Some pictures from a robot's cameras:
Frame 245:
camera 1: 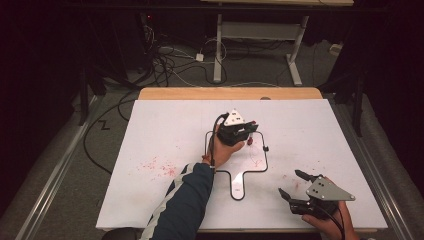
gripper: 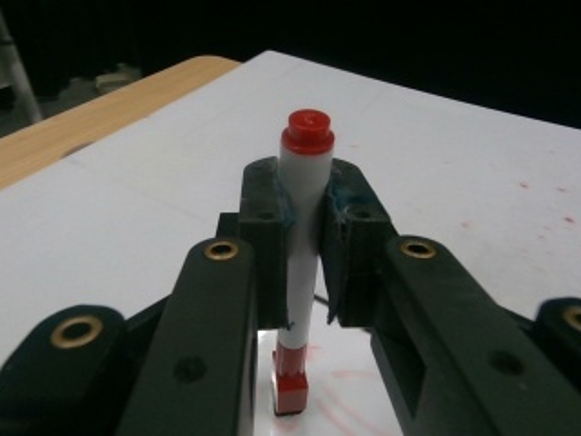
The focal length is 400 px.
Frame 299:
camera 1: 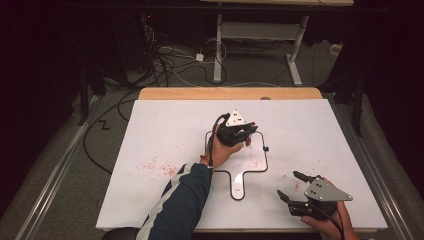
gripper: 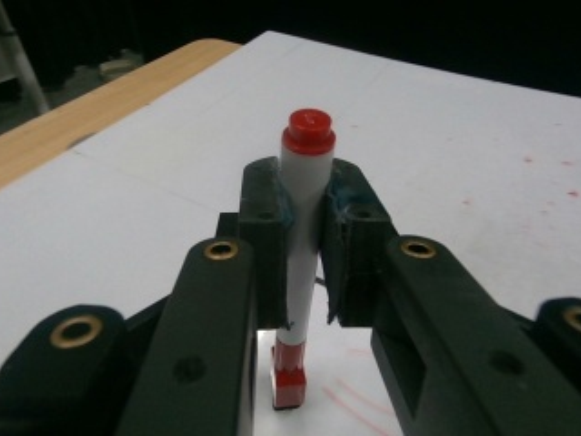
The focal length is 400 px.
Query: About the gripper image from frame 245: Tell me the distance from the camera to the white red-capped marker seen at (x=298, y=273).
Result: 10.6 cm
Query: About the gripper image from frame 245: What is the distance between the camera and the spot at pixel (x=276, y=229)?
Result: 8.1 cm
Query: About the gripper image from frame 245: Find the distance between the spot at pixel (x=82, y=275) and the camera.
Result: 19.9 cm
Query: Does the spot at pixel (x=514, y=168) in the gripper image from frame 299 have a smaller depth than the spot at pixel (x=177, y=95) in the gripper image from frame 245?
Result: Yes
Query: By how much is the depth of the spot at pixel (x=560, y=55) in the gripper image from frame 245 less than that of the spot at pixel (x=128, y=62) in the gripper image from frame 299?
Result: 145.7 cm
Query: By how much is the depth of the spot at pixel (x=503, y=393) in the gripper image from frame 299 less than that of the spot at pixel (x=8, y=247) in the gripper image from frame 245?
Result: 16.0 cm
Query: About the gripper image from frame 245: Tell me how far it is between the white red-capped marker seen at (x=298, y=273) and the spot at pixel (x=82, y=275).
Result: 14.4 cm
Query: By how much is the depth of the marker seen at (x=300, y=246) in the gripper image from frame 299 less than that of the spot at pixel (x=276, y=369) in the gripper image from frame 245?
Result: 3.2 cm
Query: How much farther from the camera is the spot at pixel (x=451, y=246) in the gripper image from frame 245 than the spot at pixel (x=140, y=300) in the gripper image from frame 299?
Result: 4.5 cm
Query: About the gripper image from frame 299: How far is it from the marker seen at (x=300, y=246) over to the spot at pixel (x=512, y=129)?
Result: 28.6 cm
